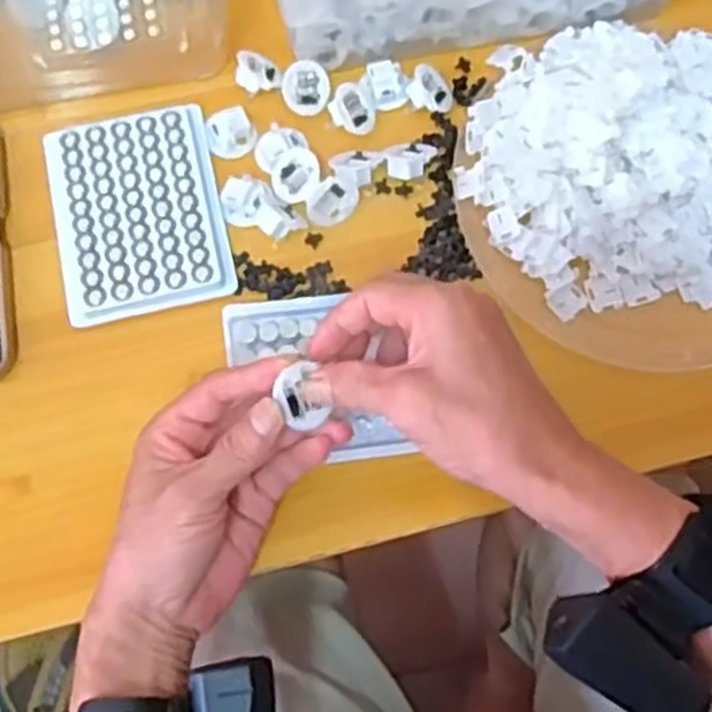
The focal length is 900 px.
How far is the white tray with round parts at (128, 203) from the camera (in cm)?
54.8
